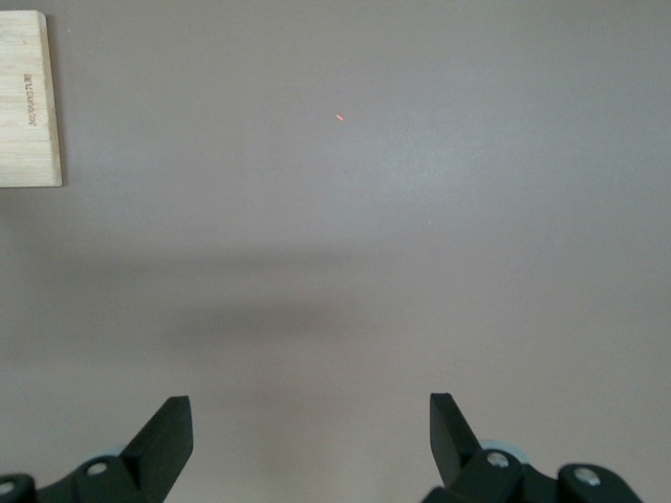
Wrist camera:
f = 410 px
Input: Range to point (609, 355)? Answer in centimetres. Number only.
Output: 59.4
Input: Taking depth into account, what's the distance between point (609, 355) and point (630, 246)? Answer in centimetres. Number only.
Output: 16.3
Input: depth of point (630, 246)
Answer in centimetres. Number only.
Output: 57.2
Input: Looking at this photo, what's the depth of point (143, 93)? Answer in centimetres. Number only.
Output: 57.4
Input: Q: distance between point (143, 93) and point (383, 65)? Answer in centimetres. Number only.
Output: 34.2
